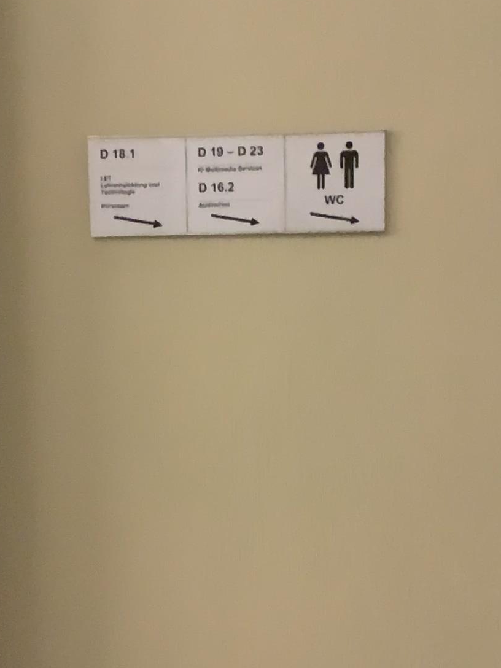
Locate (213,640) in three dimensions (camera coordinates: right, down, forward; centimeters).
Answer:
(-8, 68, 218)

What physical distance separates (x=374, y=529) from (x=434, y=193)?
74 cm

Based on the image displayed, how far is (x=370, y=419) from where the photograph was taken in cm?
213

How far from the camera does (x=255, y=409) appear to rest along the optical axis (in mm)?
2137

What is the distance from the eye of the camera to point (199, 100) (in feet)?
6.85

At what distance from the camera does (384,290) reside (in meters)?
2.11

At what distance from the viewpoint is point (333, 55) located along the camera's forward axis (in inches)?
81.3

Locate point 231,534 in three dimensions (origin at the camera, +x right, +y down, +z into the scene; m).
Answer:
(-0.04, 0.44, 2.16)

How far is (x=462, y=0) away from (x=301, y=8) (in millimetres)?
333

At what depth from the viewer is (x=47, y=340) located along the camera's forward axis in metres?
2.14

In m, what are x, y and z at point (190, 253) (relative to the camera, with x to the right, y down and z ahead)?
(-0.13, -0.17, 2.11)

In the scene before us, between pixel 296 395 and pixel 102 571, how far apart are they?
0.59m

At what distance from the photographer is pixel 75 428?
2.16m

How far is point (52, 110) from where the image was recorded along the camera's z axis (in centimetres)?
209

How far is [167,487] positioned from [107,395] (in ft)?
0.80

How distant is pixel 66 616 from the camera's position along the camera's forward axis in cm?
219
